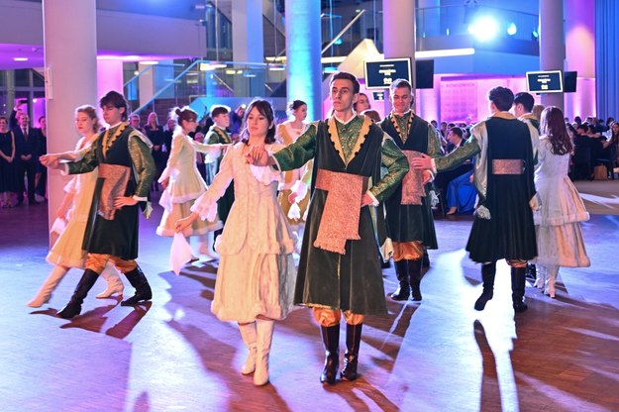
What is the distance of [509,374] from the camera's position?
5324mm

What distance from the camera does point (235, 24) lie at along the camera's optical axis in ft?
81.4

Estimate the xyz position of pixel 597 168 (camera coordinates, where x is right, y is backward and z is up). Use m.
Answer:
(6.72, -21.92, 0.87)

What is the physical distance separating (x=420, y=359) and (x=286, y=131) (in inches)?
164

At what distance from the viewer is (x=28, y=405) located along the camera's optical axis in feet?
16.0

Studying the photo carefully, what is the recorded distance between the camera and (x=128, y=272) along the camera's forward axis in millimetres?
7543

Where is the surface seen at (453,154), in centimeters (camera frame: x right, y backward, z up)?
(104, -679, 37)

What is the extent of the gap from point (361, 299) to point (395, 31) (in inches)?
335

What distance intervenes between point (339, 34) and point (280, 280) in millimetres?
19312

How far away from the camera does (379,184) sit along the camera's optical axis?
521cm

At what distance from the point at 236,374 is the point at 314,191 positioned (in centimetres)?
114

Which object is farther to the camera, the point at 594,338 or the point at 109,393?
the point at 594,338

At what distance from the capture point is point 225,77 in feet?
66.3

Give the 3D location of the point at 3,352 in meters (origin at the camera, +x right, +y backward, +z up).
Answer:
(-1.97, -6.05, -0.94)

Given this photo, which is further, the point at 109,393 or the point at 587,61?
the point at 587,61

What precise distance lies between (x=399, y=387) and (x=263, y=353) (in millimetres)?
766

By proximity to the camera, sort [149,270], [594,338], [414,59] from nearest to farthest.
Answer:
[594,338] < [149,270] < [414,59]

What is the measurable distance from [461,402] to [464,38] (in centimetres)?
2084

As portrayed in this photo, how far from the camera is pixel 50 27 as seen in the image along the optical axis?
33.5 feet

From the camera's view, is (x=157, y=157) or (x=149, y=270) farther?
(x=157, y=157)

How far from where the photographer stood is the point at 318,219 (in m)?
5.21

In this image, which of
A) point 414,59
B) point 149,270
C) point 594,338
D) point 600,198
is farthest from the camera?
point 600,198

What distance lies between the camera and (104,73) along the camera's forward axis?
19703 mm
